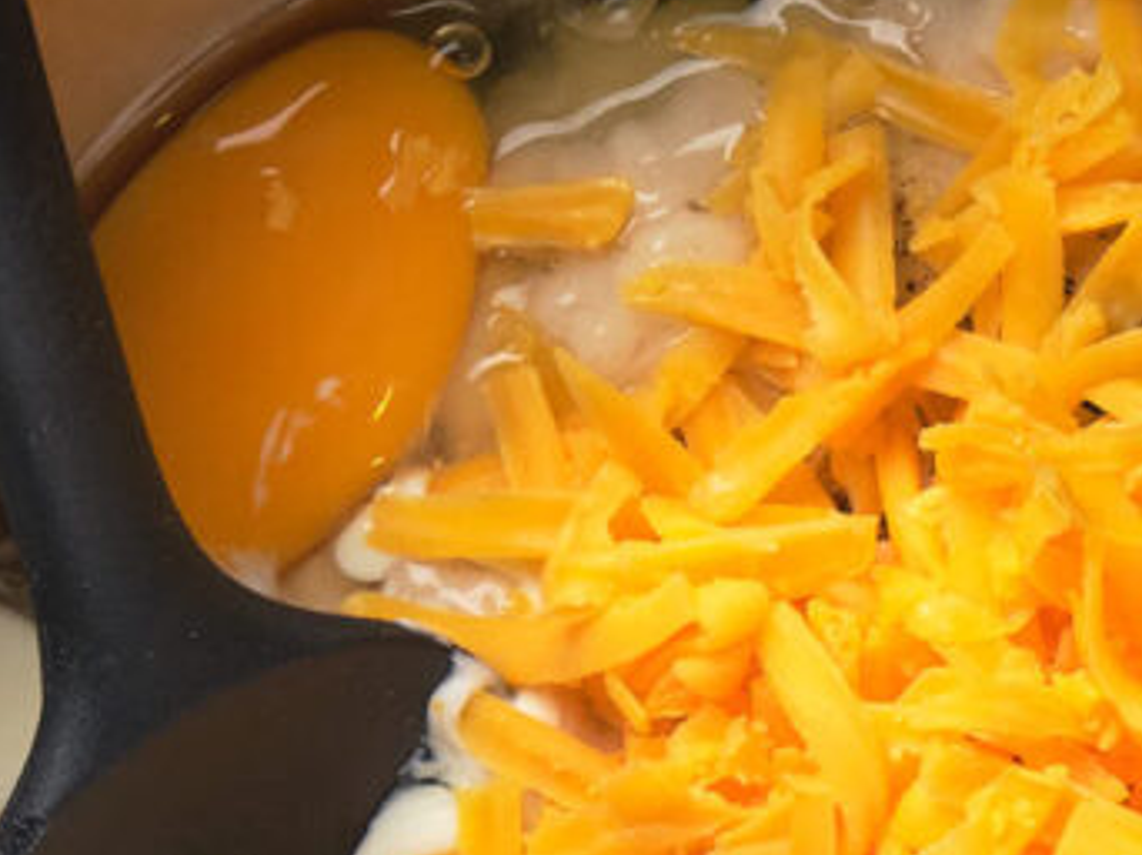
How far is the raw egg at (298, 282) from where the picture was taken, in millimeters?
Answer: About 349 mm.
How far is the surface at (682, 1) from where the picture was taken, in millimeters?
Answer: About 358 mm.
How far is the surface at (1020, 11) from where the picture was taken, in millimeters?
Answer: About 347 mm.
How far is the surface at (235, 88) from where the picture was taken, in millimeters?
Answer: About 349 mm.
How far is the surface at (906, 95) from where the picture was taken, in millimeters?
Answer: About 348 mm.
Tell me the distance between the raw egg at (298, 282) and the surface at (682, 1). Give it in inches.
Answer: That's roughly 1.6 in.
